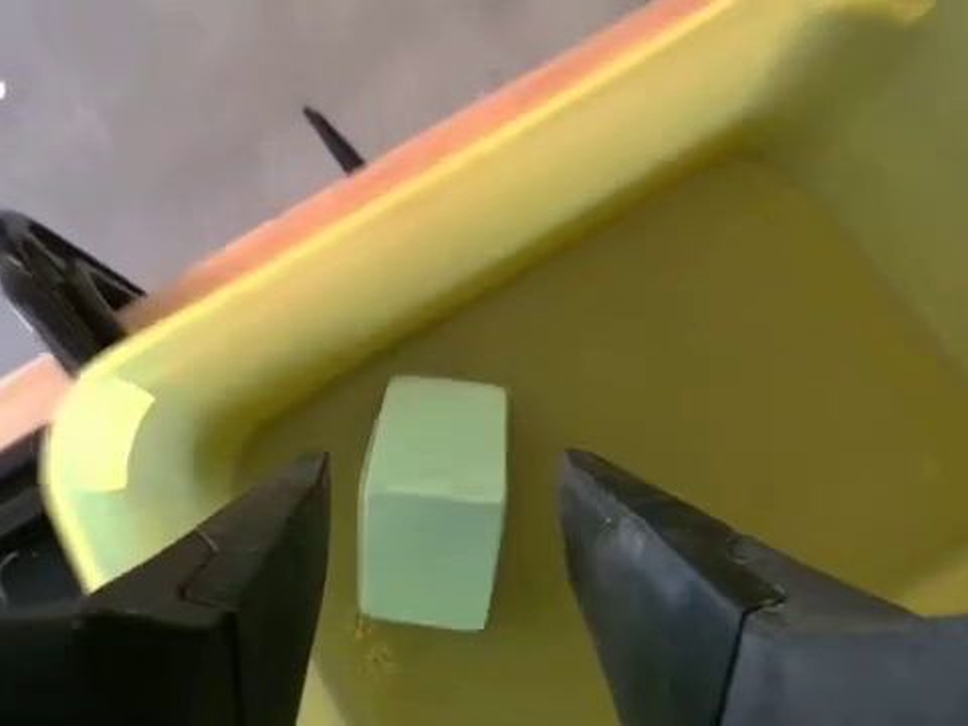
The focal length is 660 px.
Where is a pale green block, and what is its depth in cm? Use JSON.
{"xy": [430, 501], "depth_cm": 11.5}
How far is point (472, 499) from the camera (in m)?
0.115
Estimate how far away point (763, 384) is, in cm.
15.7
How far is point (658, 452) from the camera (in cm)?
15.7
